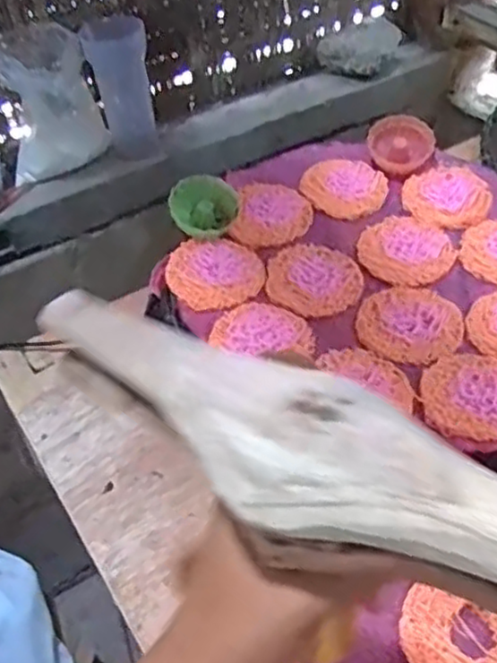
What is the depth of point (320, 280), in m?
0.585
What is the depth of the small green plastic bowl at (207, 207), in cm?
61.3
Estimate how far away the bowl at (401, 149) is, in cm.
68.5
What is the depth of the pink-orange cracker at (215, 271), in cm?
59.0
